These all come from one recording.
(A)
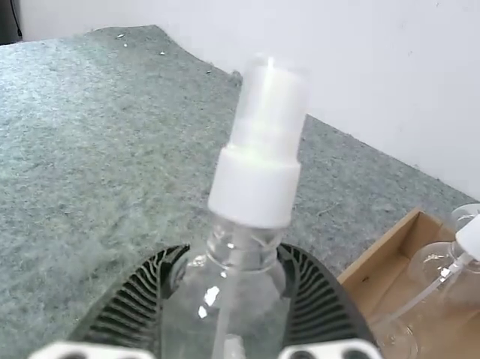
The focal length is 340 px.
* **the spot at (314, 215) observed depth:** 0.336 m
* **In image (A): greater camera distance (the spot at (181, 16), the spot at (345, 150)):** the spot at (181, 16)
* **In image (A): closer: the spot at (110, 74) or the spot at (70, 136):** the spot at (70, 136)
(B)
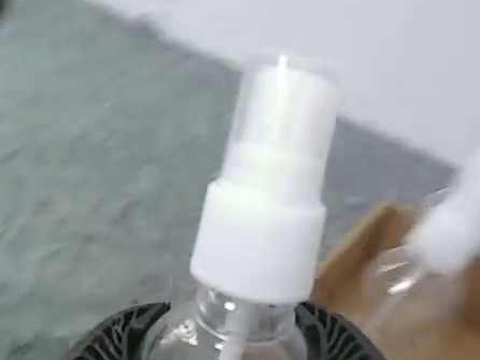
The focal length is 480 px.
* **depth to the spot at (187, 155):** 0.397 m
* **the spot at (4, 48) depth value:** 0.487 m
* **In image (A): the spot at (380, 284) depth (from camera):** 0.278 m
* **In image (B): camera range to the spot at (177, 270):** 0.303 m
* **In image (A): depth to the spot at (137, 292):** 0.090 m
